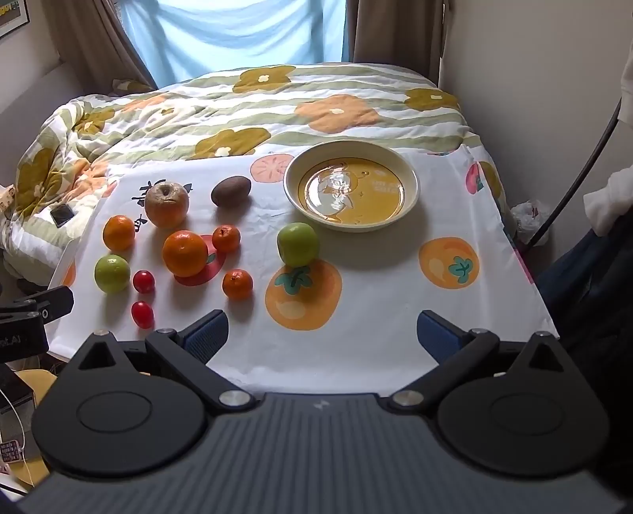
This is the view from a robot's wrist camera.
(1) I'm checking: pixel column 520, row 110 further than 44 centimetres from the camera? Reply YES or NO.
Solution: YES.
(2) What distance separates pixel column 520, row 110 from pixel column 172, row 122 (cm)?
Solution: About 133.0 centimetres.
(3) What's farther from the viewpoint: pixel column 217, row 101 or pixel column 148, row 67?
Solution: Pixel column 148, row 67.
(4) Depth estimate for pixel column 462, row 85, please. [cm]
Solution: About 114.7 centimetres.
(5) camera to pixel column 234, row 216 distance pls
[cm]
Solution: About 43.6 centimetres.
(6) Which of the two, pixel column 172, row 122 or pixel column 115, row 238, is further from the camera?
Solution: Pixel column 172, row 122.
(7) Distance, pixel column 217, row 101 to pixel column 115, row 238 (cm)?
Solution: About 95.9 centimetres.
